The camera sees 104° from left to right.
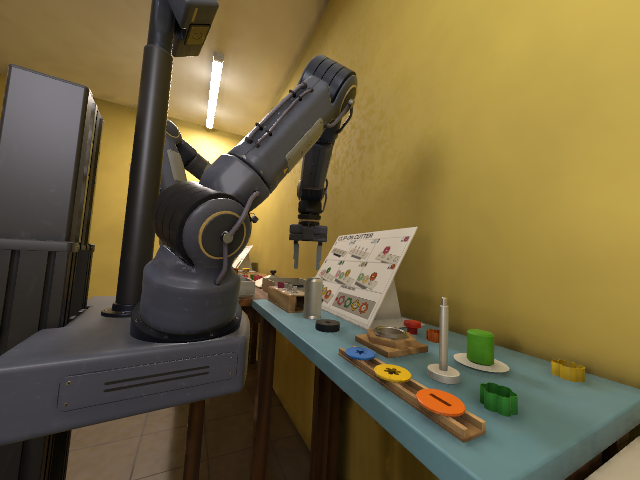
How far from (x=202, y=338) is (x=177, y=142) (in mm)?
676

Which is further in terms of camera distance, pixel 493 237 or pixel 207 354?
pixel 493 237

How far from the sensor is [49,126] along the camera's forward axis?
1.288 feet

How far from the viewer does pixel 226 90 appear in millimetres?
2383

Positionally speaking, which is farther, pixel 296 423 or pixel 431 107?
pixel 296 423

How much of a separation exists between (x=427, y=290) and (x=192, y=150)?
0.858m

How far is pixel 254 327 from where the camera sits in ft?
7.440

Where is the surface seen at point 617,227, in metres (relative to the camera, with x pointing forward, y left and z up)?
(0.407, -0.479, 0.020)

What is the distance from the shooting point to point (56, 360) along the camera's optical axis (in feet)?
0.894

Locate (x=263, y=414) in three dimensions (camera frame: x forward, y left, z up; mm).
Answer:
(882, 197, -609)

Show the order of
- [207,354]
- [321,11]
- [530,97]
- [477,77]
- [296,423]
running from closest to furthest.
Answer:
[207,354] → [530,97] → [477,77] → [296,423] → [321,11]

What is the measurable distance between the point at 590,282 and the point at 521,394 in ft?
0.826

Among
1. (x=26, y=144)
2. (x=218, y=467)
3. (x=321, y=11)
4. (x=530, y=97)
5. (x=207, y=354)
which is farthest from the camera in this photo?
(x=321, y=11)

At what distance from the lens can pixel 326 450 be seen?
0.994 metres

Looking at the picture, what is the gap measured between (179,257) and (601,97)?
0.739m

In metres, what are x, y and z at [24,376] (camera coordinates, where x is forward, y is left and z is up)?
(0.258, 0.302, -0.139)

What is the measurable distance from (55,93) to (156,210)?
0.892 feet

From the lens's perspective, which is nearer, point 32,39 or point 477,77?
point 477,77

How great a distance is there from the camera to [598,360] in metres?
0.414

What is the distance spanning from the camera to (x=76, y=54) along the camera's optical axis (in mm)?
2034

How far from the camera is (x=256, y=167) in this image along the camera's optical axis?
1.222ft

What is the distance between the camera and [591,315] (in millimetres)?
425

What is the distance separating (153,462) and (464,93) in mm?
1872
